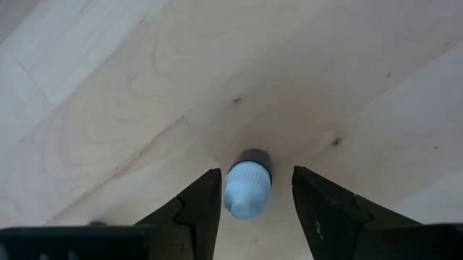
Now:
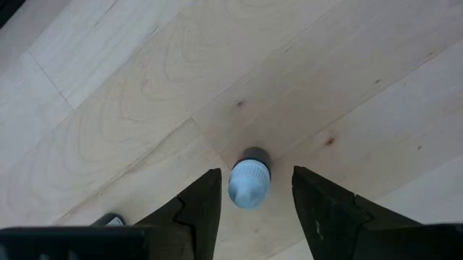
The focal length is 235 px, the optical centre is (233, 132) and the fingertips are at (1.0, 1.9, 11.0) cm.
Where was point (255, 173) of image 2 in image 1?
[253, 178]
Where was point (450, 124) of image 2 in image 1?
out of view
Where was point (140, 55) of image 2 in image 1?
[126, 48]
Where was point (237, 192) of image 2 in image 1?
[233, 200]
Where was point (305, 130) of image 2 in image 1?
[308, 130]
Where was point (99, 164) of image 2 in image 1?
[84, 166]
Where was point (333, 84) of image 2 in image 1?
[337, 79]
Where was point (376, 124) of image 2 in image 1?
[386, 123]
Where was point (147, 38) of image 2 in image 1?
[134, 30]
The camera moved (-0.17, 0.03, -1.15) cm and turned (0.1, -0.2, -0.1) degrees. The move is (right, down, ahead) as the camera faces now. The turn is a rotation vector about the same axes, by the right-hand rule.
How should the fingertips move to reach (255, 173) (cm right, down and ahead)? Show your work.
In image 1: (253, 178)
Lens distortion: small
With the camera's turn undone = (253, 178) rotated by (-0.1, 0.2, 0.1) degrees = (254, 178)
Parallax in y = 178 - 173 = 5 px, too small to triangulate
Estimated depth: about 9.8 cm
Right of the camera = (x - centre x) * depth / focal length = (255 - 233) * 9.8 / 235 = 0.9 cm
Down from the camera = (y - centre y) * depth / focal length = (173 - 132) * 9.8 / 235 = 1.7 cm
From the fingertips = (right, down, depth) - fingertips = (0.9, 1.7, 9.8) - (1.0, 1.9, 11.0) = (-0.1, -0.2, -1.2) cm
If I closed now, would that point be between the fingertips? yes
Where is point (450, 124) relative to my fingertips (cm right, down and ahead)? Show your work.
In image 1: out of view, so can't triangulate
Estimated depth: about 11.0 cm
Right of the camera = (x - centre x) * depth / focal length = (450 - 233) * 11.0 / 235 = 10.2 cm
Down from the camera = (y - centre y) * depth / focal length = (124 - 132) * 11.0 / 235 = -0.4 cm
From the fingertips = (right, down, depth) - fingertips = (10.2, -0.4, 11.0) - (1.0, 1.9, 11.0) = (9.2, -2.3, 0.0) cm
If I closed now, would that point be between the fingertips? no
